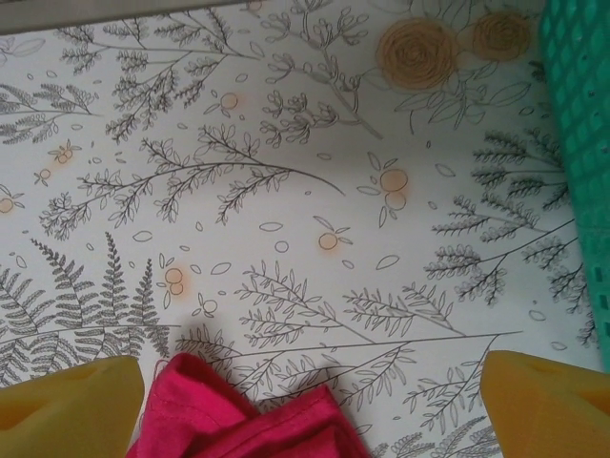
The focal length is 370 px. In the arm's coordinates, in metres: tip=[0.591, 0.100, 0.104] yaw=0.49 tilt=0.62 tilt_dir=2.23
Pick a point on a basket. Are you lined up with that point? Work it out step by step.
Basket: at (575, 43)
Spot straight below the gripper: (331, 334)
Error right in the picture ≈ 0.096 m
Error up in the picture ≈ 0.108 m
Picture right, in the arm's axes = (cos(yaw), sin(yaw)) = (cos(0.49), sin(0.49)) = (0.882, 0.471)
Picture up, in the arm's axes = (-sin(yaw), cos(yaw)) = (-0.471, 0.882)
Move = error right × picture right + error up × picture up = 0.096 × (0.882, 0.471) + 0.108 × (-0.471, 0.882) = (0.034, 0.140) m
Target = tip + move = (0.591, 0.100) + (0.034, 0.140) = (0.625, 0.240) m
Distance to move = √(0.034² + 0.140²) = 0.144 m
Lined up (within 0.02 m)? 0.144 ≥ 0.02, so no
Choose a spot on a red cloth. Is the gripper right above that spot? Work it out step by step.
Red cloth: at (197, 417)
Spot straight below the gripper: (331, 334)
Error right in the picture ≈ -0.062 m
Error up in the picture ≈ -0.037 m
Picture right, in the arm's axes = (cos(yaw), sin(yaw)) = (cos(0.49), sin(0.49)) = (0.882, 0.471)
Picture up, in the arm's axes = (-sin(yaw), cos(yaw)) = (-0.471, 0.882)
Move = error right × picture right + error up × picture up = -0.062 × (0.882, 0.471) + (-0.037) × (-0.471, 0.882) = (-0.037, -0.062) m
Target = tip + move = (0.591, 0.100) + (-0.037, -0.062) = (0.554, 0.038) m
Distance to move = √((-0.037)² + (-0.062)²) = 0.072 m
Lined up (within 0.02 m)? 0.072 ≥ 0.02, so no
